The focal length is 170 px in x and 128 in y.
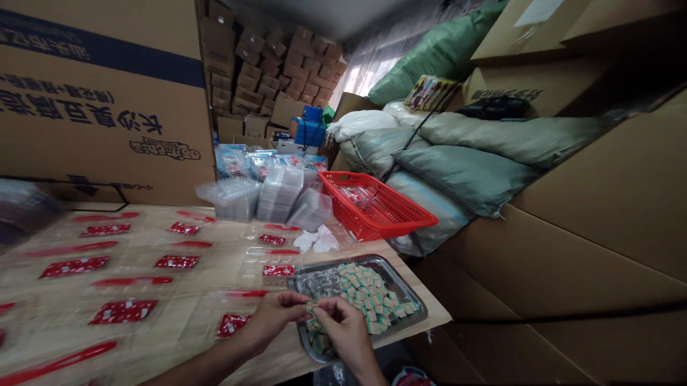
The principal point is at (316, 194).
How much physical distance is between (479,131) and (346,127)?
73.2 centimetres

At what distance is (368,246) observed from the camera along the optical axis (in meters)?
0.58

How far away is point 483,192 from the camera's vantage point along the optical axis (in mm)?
550

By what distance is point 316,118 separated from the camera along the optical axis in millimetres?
1638

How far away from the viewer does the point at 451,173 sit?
24.76 inches

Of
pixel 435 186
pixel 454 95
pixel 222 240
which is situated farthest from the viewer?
pixel 454 95

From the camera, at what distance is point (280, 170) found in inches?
21.48

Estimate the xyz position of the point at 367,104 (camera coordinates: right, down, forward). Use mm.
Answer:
(353, -830, 1186)

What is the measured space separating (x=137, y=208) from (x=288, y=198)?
18.21 inches

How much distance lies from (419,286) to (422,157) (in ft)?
2.01

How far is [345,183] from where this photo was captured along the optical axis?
85.8 cm

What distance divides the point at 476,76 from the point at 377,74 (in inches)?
97.95

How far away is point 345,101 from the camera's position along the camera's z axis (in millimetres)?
1269

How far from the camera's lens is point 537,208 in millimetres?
522

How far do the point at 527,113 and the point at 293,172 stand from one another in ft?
3.08

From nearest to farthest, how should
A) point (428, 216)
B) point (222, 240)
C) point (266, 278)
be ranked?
point (266, 278) → point (222, 240) → point (428, 216)

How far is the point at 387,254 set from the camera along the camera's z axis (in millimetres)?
551

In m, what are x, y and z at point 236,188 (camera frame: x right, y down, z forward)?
(-0.233, -0.020, 0.494)

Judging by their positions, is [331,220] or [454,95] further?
[454,95]

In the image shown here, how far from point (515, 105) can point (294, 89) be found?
138.08 inches

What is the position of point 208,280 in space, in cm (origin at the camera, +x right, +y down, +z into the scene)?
(-23.8, 25.2, 37.2)

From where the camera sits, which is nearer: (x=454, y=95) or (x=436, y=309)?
(x=436, y=309)

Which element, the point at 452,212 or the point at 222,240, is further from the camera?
the point at 452,212
